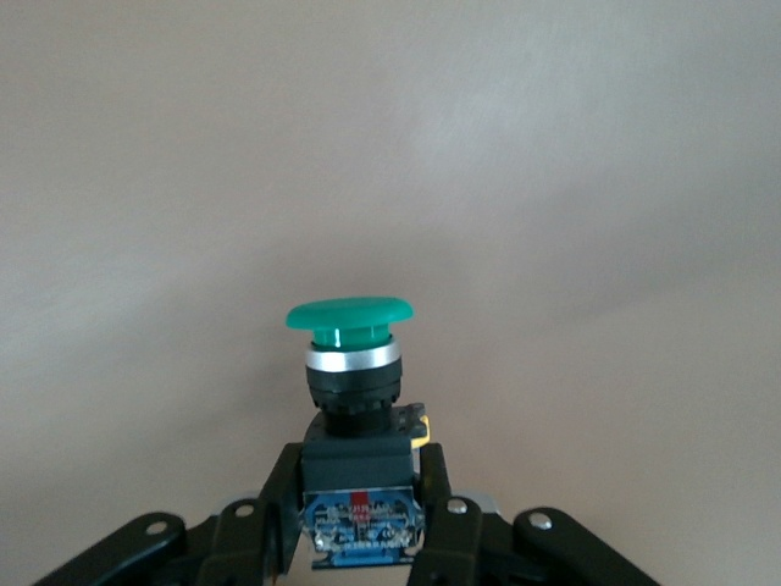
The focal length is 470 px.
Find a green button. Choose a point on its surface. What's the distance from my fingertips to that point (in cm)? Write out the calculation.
Where the fingertips would meet: pixel (362, 466), depth ≈ 16.4 cm
Green button: pixel (345, 324), depth ≈ 14.2 cm
Ahead = object depth - fingertip depth = 14.2 - 16.4 = -2.2 cm
Right of the fingertips ≈ -0.3 cm
Down from the fingertips ≈ -5.1 cm
Straight-line distance = √(ahead² + right² + down²) = √((-2.2)² + (-0.3)² + (-5.1)²) = 5.6 cm
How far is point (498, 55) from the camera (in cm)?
27.6
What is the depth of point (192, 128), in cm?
28.7
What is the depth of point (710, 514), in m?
0.34
